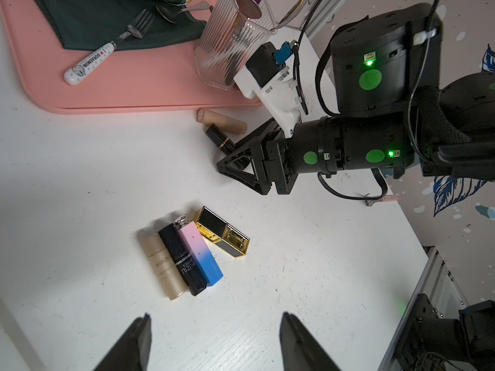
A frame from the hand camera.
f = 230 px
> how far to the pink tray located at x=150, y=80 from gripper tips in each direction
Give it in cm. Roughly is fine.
9 centimeters to the left, 8 centimeters up, 30 centimeters forward
